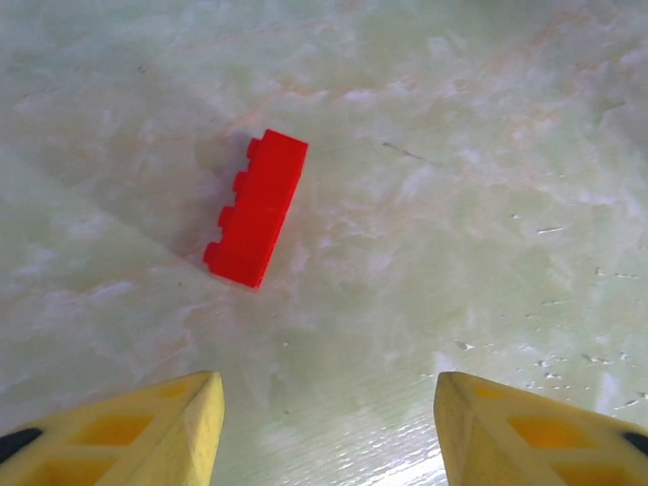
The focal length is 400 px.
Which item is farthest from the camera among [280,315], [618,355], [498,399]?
[618,355]

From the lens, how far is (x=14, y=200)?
17.3 cm

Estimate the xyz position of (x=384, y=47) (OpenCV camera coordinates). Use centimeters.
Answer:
(3.3, -10.8, 21.8)

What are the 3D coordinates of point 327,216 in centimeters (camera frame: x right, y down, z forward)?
(0.2, -1.3, 19.3)

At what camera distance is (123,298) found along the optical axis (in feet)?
0.563

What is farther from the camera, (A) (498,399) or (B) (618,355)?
(B) (618,355)

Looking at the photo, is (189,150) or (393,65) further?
(393,65)

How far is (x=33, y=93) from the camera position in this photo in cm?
18.3

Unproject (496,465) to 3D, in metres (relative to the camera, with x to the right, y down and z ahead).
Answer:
(0.027, 0.035, 0.062)

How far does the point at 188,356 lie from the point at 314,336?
0.181 feet

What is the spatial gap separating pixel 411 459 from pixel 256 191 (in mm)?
136

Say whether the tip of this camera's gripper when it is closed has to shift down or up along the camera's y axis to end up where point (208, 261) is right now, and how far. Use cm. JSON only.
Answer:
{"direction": "up", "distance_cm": 2.2}

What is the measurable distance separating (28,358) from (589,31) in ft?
1.135

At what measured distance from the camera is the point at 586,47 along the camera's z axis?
0.789 feet

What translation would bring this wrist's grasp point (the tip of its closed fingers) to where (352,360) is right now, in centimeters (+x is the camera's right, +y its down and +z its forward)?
(1.2, 2.4, 8.6)

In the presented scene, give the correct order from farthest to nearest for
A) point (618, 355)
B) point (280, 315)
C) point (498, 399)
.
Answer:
1. point (618, 355)
2. point (280, 315)
3. point (498, 399)

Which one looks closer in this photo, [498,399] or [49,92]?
[498,399]

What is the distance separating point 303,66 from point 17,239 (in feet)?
0.513

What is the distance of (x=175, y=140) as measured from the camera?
0.189 meters

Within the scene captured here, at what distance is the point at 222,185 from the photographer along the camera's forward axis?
0.188 m

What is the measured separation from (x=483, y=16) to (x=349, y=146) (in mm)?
121

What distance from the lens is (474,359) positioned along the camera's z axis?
0.190 metres

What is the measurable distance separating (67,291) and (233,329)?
2.85 inches

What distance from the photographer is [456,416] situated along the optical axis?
81 millimetres

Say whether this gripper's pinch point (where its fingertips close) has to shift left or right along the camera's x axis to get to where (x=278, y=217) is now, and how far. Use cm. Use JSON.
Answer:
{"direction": "left", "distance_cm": 1.9}

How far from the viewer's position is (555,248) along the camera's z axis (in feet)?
0.687

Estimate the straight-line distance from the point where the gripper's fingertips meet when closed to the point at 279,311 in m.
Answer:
0.088
